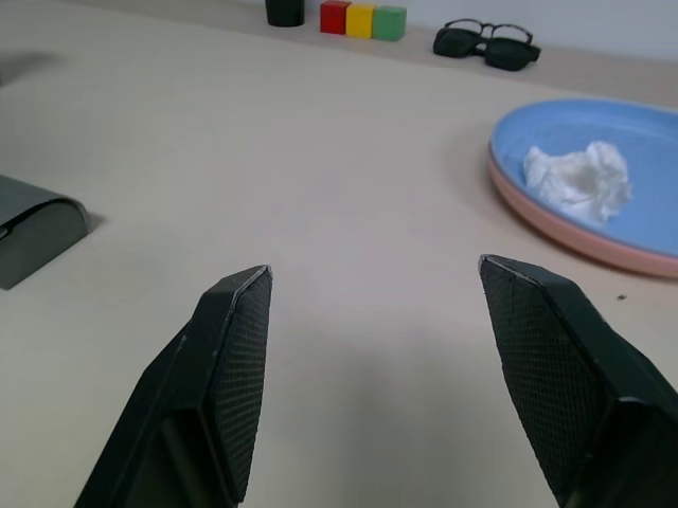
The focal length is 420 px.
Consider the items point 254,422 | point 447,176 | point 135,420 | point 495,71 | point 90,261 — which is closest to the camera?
point 135,420

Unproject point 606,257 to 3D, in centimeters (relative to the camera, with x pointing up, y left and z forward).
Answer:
(-0.3, -15.6, 24.1)

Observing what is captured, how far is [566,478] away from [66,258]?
27.1cm

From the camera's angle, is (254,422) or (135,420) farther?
(254,422)

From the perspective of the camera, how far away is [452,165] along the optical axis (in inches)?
13.75

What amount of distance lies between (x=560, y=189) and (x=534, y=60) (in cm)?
37.5

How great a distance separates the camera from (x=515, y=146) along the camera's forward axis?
32.4cm

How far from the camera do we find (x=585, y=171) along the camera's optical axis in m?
0.291

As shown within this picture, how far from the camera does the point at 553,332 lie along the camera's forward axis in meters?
0.069

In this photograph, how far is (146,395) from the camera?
61mm

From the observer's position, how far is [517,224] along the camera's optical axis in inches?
11.27

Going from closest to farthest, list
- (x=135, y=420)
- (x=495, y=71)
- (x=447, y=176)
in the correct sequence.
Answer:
(x=135, y=420), (x=447, y=176), (x=495, y=71)

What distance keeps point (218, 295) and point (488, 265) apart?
6.3cm

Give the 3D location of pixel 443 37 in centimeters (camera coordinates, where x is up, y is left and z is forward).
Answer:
(30.5, -15.3, 59.5)

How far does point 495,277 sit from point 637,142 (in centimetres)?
34.5

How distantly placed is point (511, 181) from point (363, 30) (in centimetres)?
47.8

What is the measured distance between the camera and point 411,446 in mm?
138

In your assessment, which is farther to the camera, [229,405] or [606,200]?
[606,200]

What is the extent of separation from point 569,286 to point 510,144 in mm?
279

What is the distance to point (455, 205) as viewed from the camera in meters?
0.302

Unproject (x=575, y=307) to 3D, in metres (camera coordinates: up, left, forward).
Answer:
(-0.009, -0.040, 0.070)

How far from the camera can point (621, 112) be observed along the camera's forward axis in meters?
0.355
